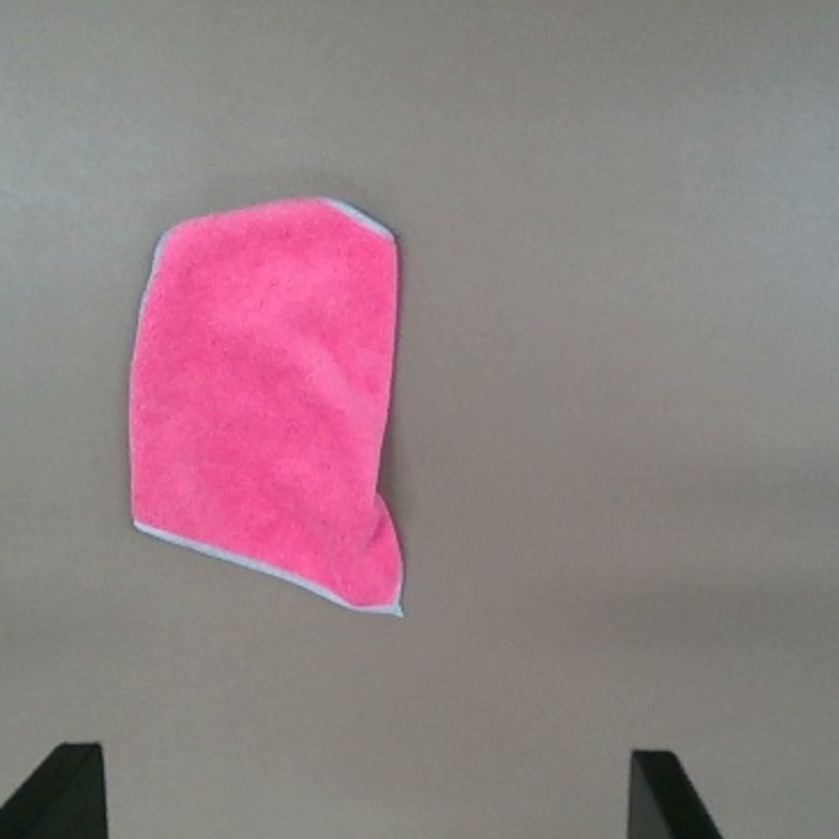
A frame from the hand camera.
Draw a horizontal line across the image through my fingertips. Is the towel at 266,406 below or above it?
above
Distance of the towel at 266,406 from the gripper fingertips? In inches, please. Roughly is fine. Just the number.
16
